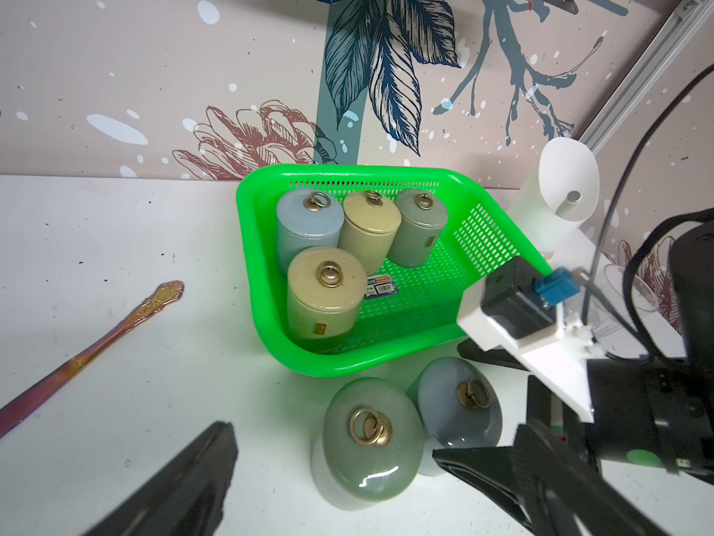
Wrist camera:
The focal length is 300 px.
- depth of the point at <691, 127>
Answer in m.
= 0.538
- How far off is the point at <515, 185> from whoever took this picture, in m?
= 0.796
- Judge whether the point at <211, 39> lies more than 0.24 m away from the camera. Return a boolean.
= true
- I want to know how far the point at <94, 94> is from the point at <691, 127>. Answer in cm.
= 100.5
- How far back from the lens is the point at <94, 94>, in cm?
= 41.3
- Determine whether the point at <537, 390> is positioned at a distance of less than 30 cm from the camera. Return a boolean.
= true
